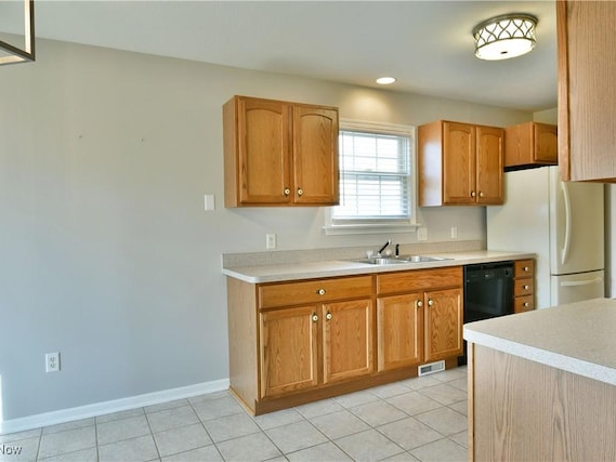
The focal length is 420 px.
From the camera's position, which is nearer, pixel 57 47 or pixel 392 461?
pixel 392 461

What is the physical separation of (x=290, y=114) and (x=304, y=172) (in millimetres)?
420

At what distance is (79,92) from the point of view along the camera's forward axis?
8.85ft

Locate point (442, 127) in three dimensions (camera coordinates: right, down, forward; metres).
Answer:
(1.17, -0.91, 3.71)

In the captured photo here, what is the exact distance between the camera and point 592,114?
926 mm

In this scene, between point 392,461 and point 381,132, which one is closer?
point 392,461

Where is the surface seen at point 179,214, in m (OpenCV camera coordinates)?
(-0.91, -0.11, 2.98)

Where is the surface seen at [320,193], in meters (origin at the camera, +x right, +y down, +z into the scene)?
(0.10, -0.28, 3.12)

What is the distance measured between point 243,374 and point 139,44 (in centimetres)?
227

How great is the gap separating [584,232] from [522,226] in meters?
0.50

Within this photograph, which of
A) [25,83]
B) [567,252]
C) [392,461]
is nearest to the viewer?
[392,461]

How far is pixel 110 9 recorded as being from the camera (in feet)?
7.49

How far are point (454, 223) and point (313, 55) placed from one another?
219cm

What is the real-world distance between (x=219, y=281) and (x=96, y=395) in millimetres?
1061

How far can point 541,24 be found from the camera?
8.45 ft

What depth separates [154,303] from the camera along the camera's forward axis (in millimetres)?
2919

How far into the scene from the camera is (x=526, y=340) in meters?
1.18

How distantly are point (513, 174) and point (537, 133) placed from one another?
1.34 ft

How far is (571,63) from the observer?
97cm

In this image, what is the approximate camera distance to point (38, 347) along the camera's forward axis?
260 centimetres

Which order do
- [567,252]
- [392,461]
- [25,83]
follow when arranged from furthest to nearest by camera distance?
[567,252], [25,83], [392,461]

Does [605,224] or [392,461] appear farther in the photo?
[605,224]

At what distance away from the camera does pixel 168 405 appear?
2870mm
